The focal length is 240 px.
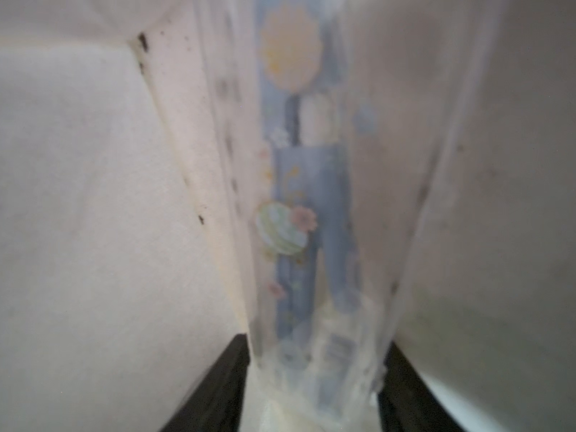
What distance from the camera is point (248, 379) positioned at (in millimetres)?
175

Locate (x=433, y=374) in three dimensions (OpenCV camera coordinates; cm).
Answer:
(5.6, 5.6, 8.9)

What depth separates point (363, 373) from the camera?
0.092 m

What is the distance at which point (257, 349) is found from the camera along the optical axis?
0.121m

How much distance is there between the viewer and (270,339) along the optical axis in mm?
111

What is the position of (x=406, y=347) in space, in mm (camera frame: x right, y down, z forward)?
(47, 49, 94)

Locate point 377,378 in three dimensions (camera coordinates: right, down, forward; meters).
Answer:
(0.032, 0.054, 0.086)

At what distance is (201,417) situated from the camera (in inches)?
2.45

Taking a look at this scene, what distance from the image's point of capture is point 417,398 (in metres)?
0.064

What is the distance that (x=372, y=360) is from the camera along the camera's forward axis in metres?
0.088

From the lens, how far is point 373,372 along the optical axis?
0.088 m

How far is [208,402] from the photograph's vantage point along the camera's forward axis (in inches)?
2.61
